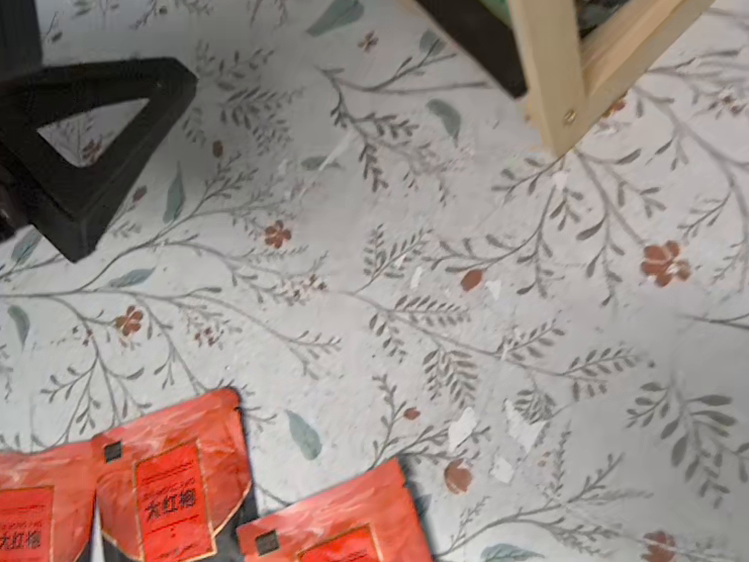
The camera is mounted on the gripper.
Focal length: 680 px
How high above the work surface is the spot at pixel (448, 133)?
0.0 inches.
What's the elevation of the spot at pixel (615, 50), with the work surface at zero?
0.8 inches.
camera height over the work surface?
10.6 inches.
